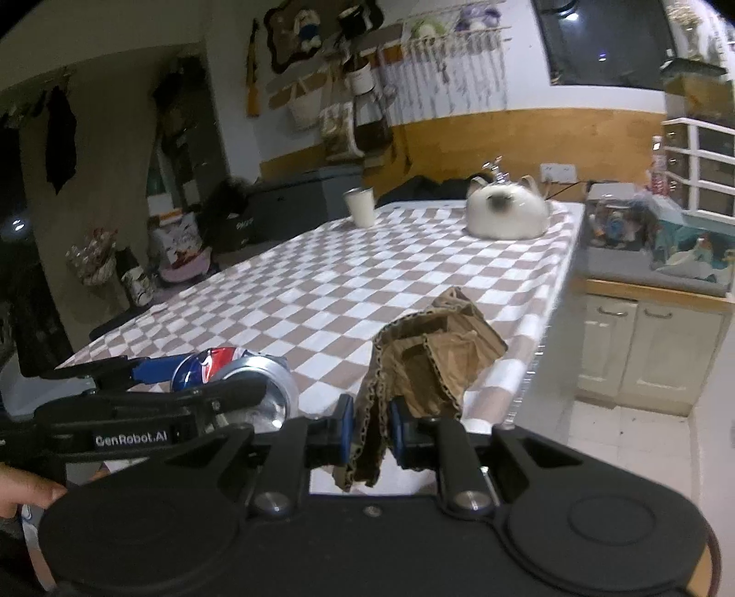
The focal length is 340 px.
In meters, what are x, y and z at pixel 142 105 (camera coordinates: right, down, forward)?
(-1.788, -1.639, 1.786)

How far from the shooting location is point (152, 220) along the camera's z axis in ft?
7.126

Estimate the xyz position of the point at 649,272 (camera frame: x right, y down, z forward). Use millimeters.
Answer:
(862, -146, 811)

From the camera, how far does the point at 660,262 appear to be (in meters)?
0.777

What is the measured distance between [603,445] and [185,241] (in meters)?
2.659

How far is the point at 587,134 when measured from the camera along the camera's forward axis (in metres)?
1.107

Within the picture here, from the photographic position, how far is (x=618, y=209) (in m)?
0.921

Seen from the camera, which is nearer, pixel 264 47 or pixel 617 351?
pixel 617 351

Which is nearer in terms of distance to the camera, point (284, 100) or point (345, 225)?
point (345, 225)

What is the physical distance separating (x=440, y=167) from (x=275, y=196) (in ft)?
3.133

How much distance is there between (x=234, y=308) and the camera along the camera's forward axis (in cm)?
54.8

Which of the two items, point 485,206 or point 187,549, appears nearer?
point 187,549

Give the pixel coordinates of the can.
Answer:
(230, 368)

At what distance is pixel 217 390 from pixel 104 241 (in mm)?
2201

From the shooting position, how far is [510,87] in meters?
1.211

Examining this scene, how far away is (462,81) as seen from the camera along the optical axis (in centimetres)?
131.2

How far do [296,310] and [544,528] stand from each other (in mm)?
474

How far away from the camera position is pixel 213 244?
217.8 centimetres
